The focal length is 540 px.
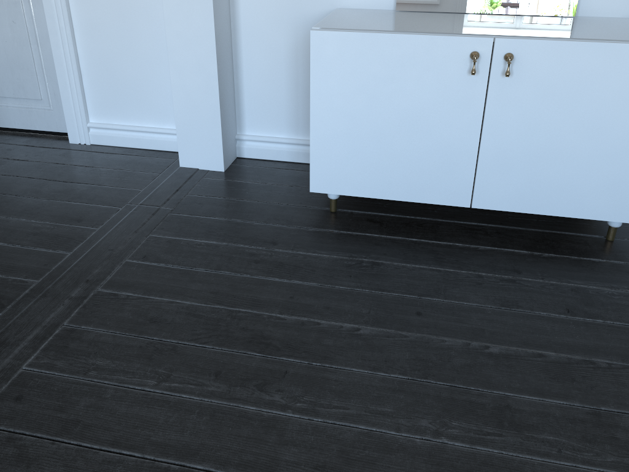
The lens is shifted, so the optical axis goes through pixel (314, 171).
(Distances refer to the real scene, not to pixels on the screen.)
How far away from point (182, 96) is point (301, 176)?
0.65 metres

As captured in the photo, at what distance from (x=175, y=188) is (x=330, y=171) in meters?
0.75

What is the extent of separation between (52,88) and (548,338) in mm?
2593

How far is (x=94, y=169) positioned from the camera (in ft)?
8.40

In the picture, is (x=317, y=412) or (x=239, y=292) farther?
(x=239, y=292)

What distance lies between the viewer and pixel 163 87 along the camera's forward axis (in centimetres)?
265

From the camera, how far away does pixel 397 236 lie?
2019 mm

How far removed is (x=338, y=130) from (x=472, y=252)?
65 centimetres

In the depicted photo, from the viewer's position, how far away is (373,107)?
1894 millimetres

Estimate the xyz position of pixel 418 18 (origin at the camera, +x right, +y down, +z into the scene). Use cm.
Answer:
(116, -171, 602)

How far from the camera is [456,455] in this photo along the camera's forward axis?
3.86ft

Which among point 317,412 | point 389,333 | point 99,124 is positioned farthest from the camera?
point 99,124

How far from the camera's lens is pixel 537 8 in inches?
83.8

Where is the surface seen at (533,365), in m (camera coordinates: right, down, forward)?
(0.57, 0.51, 1.42)

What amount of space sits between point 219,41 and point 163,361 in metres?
1.40

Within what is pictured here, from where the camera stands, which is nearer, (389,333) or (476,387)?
(476,387)

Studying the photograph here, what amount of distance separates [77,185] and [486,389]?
6.16ft

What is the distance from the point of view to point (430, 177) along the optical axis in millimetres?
1956

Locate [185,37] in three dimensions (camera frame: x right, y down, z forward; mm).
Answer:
(-551, -574, 2314)

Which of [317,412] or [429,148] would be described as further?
[429,148]

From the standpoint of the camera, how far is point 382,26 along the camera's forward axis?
19.5 ft

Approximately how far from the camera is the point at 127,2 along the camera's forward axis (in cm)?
252

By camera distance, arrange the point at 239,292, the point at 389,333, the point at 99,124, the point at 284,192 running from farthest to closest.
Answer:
the point at 99,124 → the point at 284,192 → the point at 239,292 → the point at 389,333
